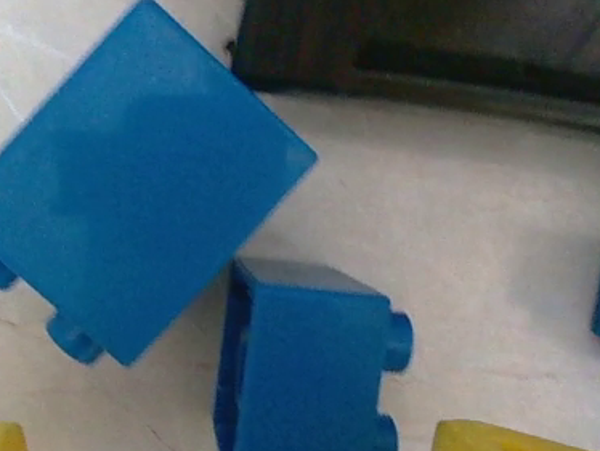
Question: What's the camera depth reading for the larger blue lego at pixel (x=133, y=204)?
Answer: 0.079m

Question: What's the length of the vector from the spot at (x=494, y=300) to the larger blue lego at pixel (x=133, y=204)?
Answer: 0.077m

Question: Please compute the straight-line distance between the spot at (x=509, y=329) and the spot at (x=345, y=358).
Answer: 0.052m

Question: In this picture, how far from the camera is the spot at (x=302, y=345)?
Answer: 0.087m

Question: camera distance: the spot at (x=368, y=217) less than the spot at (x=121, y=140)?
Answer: no

